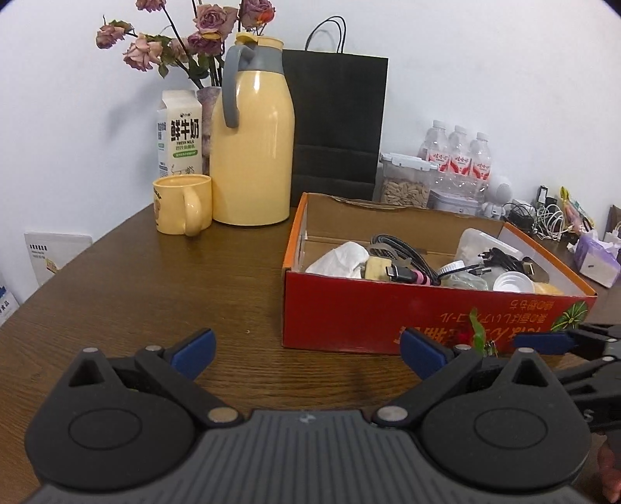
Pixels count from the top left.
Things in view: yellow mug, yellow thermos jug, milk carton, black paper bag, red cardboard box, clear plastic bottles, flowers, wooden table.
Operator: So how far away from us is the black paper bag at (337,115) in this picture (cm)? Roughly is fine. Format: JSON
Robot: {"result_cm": 51}
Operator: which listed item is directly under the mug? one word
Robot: Table
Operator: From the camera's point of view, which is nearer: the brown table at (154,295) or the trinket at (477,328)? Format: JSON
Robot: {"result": "trinket"}
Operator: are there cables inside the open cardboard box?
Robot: Yes, black ones.
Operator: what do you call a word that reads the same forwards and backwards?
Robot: It's called a palindrome.
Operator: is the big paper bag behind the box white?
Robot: No, the paper bag is black.
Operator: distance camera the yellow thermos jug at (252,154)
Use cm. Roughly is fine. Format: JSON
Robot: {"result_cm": 40}
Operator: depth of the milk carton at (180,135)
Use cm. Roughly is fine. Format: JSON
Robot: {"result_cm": 46}
